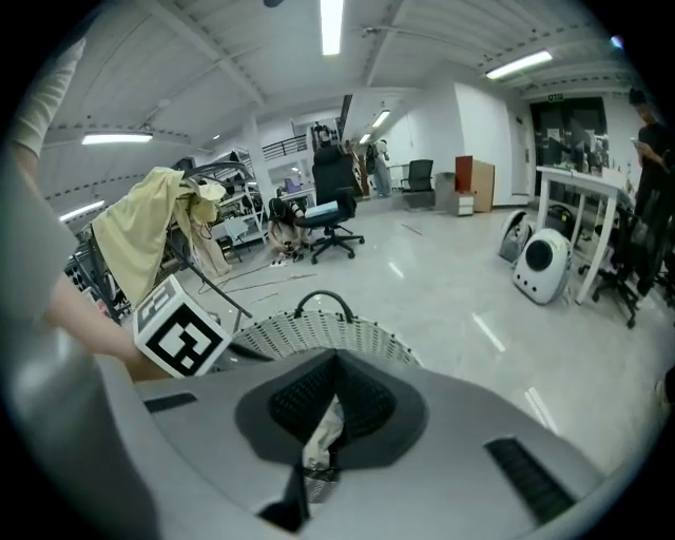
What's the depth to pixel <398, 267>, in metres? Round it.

1.2

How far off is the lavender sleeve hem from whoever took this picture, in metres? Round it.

not in view

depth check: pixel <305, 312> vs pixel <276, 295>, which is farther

pixel <276, 295>

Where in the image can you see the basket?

<315, 335>

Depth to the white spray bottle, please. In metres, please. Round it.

not in this picture

